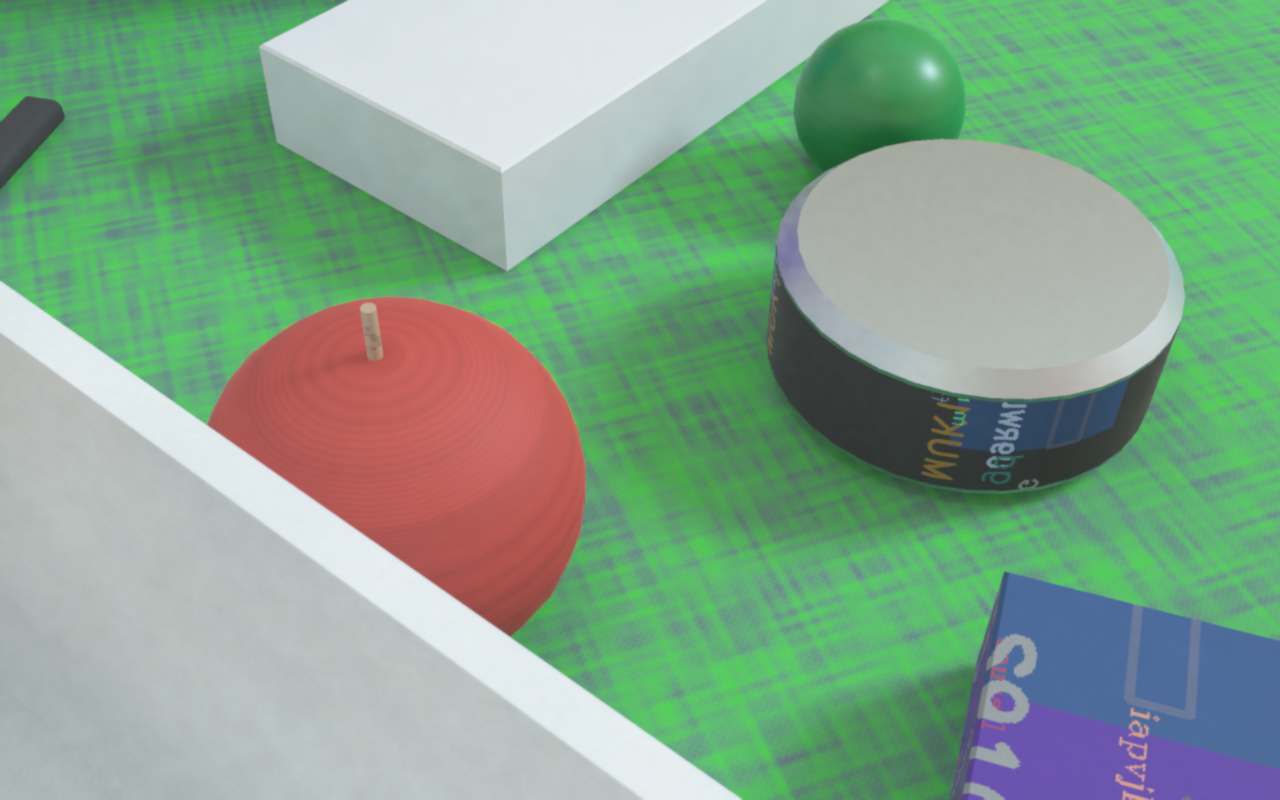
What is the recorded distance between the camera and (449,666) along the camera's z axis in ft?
0.41

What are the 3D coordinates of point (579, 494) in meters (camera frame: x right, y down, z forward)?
(-0.010, 0.016, 0.249)

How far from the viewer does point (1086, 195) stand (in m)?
0.32

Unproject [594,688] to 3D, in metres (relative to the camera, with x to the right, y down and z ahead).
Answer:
(-0.008, 0.053, 0.263)

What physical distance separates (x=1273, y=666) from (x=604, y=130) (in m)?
0.20

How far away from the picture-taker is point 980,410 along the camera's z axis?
10.93 inches

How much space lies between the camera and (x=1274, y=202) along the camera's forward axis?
0.37 m

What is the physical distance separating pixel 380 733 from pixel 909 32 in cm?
25.6

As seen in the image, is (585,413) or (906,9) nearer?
(585,413)

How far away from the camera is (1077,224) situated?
1.010ft

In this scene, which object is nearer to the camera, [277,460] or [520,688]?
[520,688]

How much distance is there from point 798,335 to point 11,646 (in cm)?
15.8

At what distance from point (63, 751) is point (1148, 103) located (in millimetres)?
323

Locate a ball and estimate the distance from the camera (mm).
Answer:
[876, 91], 343 mm

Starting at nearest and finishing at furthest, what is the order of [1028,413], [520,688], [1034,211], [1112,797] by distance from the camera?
[520,688] < [1112,797] < [1028,413] < [1034,211]

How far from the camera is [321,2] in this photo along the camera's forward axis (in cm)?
43.9

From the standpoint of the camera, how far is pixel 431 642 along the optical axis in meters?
0.12

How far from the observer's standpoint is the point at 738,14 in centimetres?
37.8
